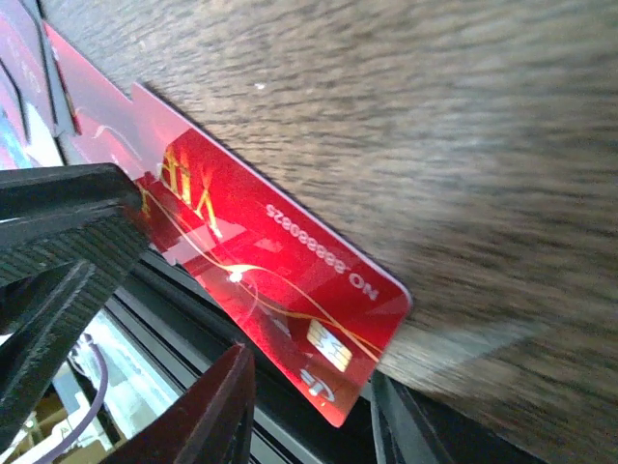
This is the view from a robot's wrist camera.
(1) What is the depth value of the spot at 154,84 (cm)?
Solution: 9 centimeters.
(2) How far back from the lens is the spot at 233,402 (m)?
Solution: 0.08 meters.
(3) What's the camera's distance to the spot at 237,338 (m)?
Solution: 0.15 meters.
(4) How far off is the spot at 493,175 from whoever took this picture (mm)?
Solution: 41 millimeters.
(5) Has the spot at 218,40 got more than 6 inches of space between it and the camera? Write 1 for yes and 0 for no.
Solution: 0
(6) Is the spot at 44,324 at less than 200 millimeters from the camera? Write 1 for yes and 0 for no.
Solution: 1
